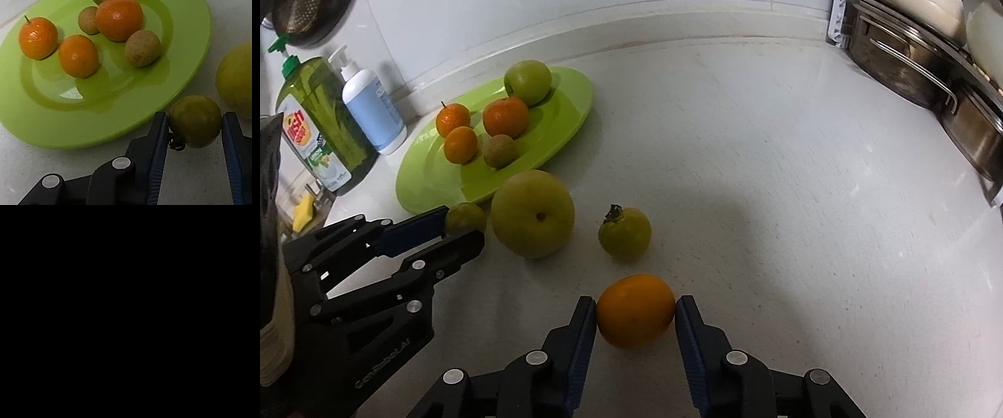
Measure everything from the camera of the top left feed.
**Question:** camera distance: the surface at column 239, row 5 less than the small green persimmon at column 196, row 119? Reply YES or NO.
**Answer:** NO.

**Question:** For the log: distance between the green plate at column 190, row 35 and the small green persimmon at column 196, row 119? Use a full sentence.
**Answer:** Measured in 3D, the distance from the green plate at column 190, row 35 to the small green persimmon at column 196, row 119 is 9.0 centimetres.

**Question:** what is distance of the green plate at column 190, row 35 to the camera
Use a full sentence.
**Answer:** The distance from the camera to the green plate at column 190, row 35 is 17.7 centimetres.

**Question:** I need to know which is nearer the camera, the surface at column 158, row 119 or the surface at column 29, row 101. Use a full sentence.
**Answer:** Of the surface at column 29, row 101 and the surface at column 158, row 119, the one nearer the lens is the surface at column 158, row 119.

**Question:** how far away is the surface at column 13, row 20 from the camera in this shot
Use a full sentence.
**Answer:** From the lens, the surface at column 13, row 20 is about 30.8 centimetres away.

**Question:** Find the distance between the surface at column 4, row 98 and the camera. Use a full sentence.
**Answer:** The picture puts the surface at column 4, row 98 at a depth of 19.5 centimetres.

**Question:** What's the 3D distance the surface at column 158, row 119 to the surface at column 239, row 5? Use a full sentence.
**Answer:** The distance from the surface at column 158, row 119 to the surface at column 239, row 5 is 16.8 centimetres.

